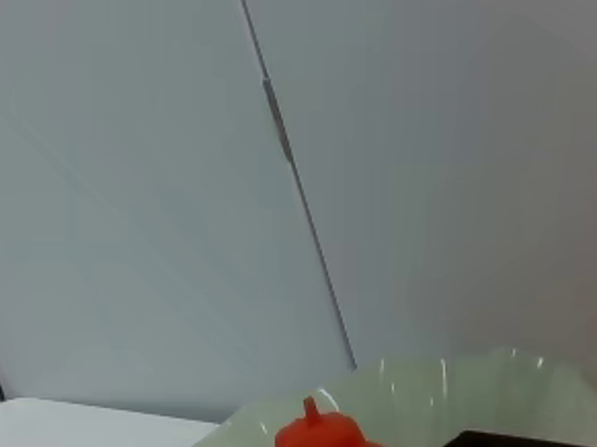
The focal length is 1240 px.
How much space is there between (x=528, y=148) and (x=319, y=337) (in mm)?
204

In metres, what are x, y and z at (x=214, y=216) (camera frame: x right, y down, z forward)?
(-0.051, -0.004, 0.747)

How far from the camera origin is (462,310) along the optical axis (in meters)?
0.63

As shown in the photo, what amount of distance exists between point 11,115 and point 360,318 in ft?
1.04

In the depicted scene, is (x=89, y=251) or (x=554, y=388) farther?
(x=89, y=251)

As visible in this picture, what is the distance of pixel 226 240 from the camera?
0.75 metres

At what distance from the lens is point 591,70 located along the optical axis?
1.737 feet

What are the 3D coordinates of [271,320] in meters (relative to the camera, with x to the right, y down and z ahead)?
(-0.016, 0.059, 0.745)

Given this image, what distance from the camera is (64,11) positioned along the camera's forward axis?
777mm

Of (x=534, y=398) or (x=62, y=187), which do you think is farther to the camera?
(x=62, y=187)

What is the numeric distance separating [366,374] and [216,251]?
0.492 ft

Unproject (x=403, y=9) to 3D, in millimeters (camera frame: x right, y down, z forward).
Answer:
(50, -102, 590)

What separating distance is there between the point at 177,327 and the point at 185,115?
0.16m

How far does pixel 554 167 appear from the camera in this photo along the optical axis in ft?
1.84

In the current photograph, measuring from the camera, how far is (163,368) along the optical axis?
0.84 m

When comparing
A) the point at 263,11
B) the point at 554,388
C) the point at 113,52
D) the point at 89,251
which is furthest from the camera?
the point at 89,251

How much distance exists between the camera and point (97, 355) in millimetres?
894

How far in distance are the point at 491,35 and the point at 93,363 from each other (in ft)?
1.49

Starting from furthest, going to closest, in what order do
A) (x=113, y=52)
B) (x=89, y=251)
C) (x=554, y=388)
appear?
(x=89, y=251) → (x=113, y=52) → (x=554, y=388)

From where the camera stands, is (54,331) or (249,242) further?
(54,331)

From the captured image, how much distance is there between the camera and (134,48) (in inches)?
29.23

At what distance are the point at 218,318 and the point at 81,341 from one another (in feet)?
0.54

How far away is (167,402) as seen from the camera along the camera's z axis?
853 millimetres
